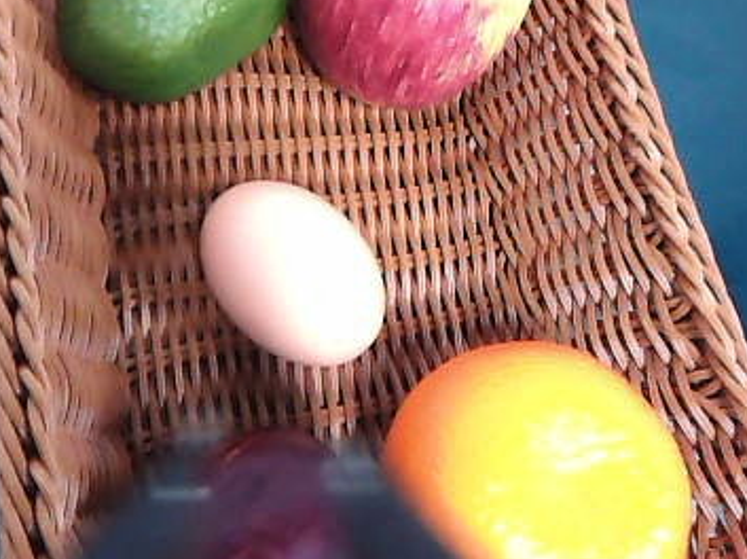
object width the egg: 2.3 inches.
distance the brown woven wicker basket at [521, 206] to the egg at [290, 269]: 3.8 inches.
depth to the brown woven wicker basket: 12.4 inches.
depth reading for the egg: 10.2 inches.
